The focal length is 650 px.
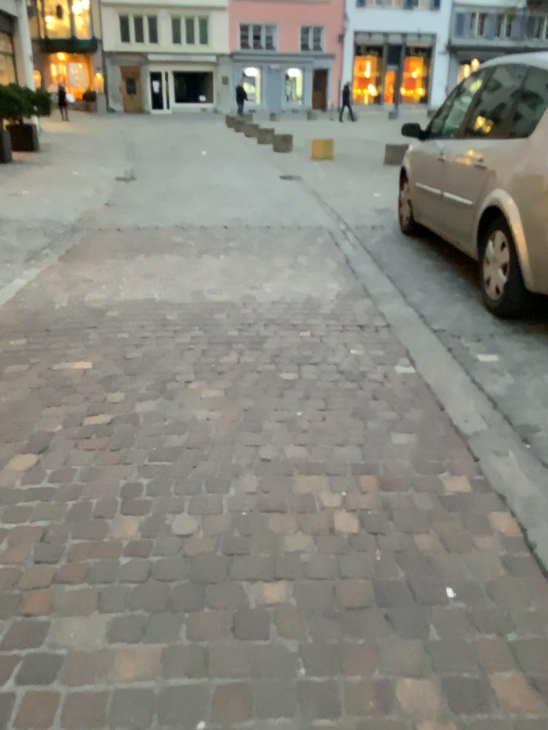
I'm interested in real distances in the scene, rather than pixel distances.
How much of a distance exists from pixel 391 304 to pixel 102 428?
2321 mm

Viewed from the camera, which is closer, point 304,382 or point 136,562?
point 136,562

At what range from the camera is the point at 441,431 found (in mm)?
2788

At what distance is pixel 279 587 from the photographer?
1868 mm

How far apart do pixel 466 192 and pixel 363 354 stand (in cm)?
168

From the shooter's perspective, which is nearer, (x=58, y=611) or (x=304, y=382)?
(x=58, y=611)

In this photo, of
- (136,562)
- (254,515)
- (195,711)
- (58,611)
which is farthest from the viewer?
(254,515)

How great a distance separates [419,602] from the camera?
1.83 metres

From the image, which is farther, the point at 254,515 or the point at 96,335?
the point at 96,335

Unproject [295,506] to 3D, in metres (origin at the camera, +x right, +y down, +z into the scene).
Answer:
(0.07, 0.48, 2.24)

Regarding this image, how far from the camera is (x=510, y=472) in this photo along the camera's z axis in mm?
2499

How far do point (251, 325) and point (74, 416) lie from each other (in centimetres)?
137

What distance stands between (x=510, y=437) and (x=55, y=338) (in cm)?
254

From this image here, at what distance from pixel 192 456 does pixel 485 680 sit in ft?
4.29

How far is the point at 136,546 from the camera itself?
2.03 metres

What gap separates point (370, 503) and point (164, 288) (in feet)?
9.26

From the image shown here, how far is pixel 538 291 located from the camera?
3.76 metres

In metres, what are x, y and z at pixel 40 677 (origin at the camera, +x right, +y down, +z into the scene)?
(-0.56, 0.75, 1.58)

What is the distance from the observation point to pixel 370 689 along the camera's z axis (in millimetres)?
1555

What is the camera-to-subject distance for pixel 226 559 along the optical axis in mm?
1974

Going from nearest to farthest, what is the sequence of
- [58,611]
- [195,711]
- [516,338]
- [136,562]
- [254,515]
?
[195,711], [58,611], [136,562], [254,515], [516,338]

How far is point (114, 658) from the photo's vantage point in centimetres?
163

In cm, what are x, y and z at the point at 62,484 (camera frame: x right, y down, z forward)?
(-76, 43, 236)
